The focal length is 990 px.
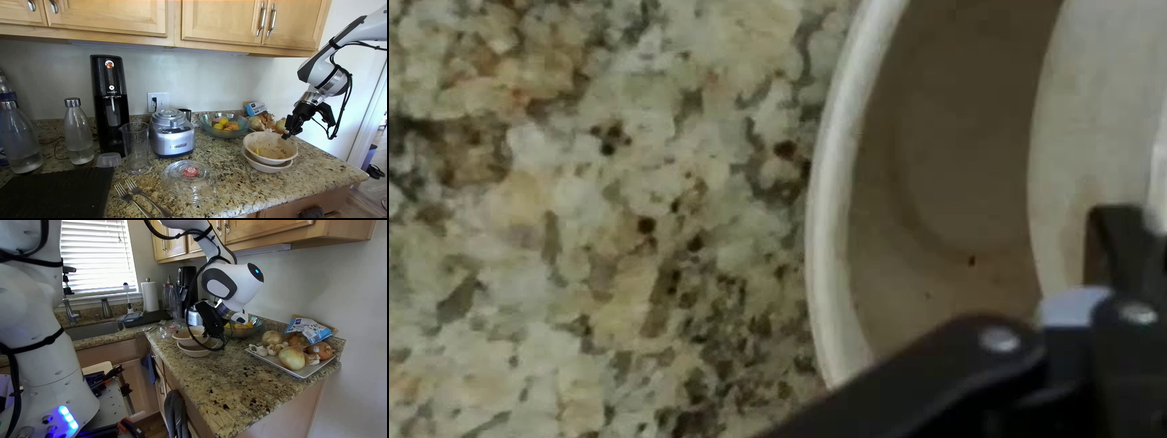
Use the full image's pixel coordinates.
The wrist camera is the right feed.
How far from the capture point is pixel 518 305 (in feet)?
0.807

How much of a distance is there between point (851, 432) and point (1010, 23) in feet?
0.715

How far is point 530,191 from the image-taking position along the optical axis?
0.787 feet

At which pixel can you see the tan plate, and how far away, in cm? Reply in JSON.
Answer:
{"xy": [952, 111], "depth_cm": 29.4}

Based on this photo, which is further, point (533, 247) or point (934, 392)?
point (533, 247)

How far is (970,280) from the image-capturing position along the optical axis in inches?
12.29

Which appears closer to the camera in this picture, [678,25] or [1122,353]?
[1122,353]

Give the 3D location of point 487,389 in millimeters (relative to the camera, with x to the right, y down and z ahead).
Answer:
(-65, 39, 248)

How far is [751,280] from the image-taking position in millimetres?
278

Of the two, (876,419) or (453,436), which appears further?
(453,436)

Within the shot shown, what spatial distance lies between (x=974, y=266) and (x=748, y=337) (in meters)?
0.078

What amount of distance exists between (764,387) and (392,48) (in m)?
0.132

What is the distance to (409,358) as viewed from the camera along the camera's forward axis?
9.32 inches

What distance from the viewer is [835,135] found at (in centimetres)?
20.4

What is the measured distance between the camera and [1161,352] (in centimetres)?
11.3

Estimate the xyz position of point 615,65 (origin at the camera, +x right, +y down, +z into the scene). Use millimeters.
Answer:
(-36, -36, 241)

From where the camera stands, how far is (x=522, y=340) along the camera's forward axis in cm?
24.9

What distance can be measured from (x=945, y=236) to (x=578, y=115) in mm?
119
